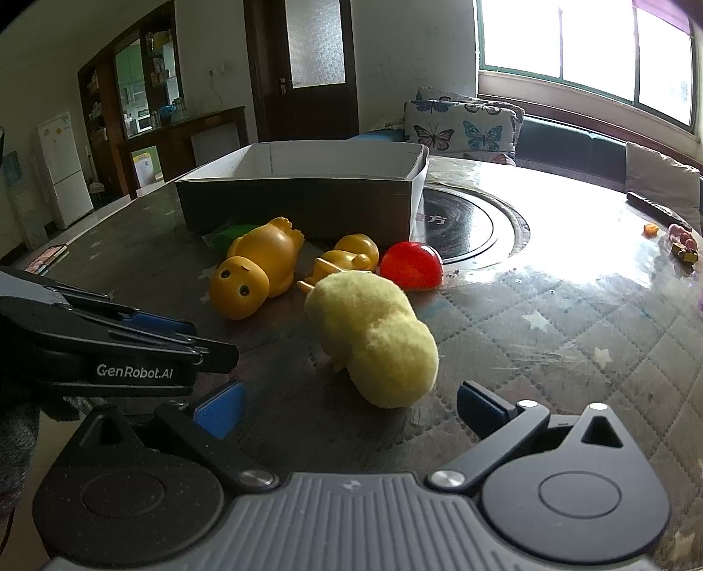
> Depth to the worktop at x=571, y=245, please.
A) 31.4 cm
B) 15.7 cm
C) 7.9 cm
A
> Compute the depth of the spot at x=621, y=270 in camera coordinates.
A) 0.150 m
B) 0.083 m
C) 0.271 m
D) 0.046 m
C
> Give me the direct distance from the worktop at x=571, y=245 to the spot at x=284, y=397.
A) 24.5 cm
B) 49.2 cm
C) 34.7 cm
C
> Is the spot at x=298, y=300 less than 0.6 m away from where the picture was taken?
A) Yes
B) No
A
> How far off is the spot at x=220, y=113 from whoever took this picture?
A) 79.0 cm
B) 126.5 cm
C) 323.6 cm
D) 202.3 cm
D
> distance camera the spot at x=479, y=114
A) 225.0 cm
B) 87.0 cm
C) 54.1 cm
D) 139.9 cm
D
